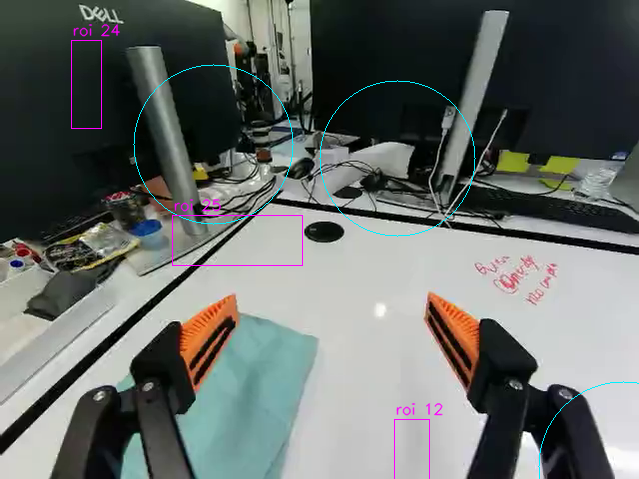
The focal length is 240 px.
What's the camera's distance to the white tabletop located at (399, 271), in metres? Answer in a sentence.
I'd say 0.433 m.
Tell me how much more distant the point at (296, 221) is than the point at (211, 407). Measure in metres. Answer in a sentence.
That's about 0.340 m.
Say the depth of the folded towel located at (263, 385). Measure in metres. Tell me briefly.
About 0.251 m from the camera.
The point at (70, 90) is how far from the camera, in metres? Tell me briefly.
About 0.295 m from the camera.
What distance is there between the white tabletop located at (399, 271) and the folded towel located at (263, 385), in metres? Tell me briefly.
Best guess: 0.289 m.
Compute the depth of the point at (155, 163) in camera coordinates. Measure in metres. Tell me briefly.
About 0.449 m.
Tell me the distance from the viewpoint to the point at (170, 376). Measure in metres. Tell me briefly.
Roughly 0.110 m.
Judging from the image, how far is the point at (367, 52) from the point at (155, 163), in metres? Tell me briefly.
approx 0.503 m
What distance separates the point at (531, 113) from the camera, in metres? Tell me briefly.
Around 0.517 m.
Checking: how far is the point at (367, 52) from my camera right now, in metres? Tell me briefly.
Around 0.525 m.
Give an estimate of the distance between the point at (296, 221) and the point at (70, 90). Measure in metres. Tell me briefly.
Best guess: 0.401 m.
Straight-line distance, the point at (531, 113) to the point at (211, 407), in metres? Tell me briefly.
Just about 0.779 m.
